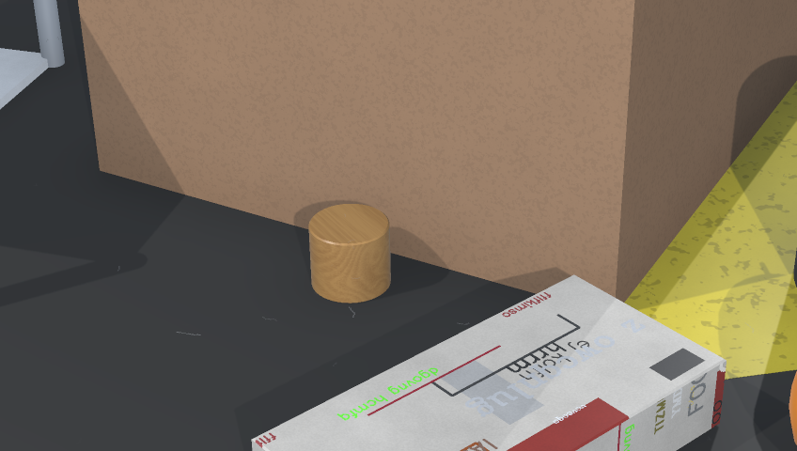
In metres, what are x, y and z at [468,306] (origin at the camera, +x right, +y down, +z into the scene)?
(0.033, 0.038, 0.742)

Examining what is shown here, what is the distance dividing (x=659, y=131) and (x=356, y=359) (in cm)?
17.3

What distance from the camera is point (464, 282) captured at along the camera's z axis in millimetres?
760

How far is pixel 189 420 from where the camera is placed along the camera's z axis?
671 mm

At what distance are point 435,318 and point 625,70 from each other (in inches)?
5.84

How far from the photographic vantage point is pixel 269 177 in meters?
0.80

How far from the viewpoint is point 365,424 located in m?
0.61

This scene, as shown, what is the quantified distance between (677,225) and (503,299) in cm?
10.5

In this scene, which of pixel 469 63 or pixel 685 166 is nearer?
pixel 469 63

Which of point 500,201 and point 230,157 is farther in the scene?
point 230,157

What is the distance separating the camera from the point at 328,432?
0.61 meters

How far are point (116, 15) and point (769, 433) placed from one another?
38.2cm

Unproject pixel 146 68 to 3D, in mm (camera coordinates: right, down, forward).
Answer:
(-129, -80, 808)

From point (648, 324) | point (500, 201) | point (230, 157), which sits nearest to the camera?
point (648, 324)

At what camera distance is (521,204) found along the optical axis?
73.0 centimetres

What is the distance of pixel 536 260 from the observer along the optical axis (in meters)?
0.74

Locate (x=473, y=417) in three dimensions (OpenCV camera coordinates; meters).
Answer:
(0.029, 0.075, 0.615)

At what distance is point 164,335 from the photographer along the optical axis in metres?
0.72

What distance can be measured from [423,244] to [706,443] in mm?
183

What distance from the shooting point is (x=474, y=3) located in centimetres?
69.2

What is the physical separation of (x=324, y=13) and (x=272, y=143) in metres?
0.08

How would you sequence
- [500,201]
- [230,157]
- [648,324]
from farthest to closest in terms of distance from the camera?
1. [230,157]
2. [500,201]
3. [648,324]

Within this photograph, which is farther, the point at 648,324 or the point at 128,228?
the point at 128,228
